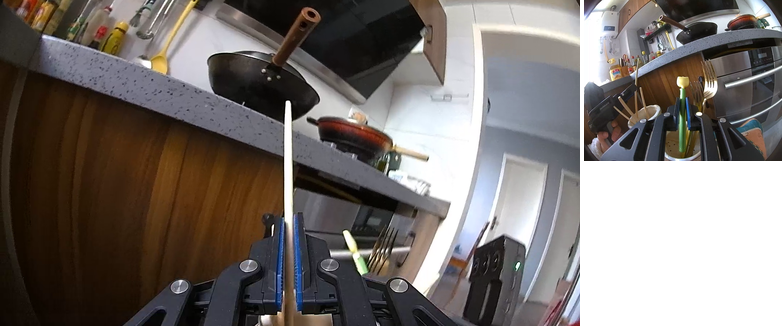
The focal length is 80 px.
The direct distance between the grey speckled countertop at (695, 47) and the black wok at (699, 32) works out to 27 centimetres.
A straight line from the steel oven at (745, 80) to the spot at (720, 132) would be 25 centimetres long.
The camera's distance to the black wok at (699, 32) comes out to 42 centimetres.
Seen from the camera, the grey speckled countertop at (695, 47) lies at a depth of 25 centimetres.
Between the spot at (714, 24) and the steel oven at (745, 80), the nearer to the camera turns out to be the steel oven at (745, 80).
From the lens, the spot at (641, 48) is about 93 centimetres away.
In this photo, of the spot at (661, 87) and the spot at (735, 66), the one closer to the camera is the spot at (735, 66).
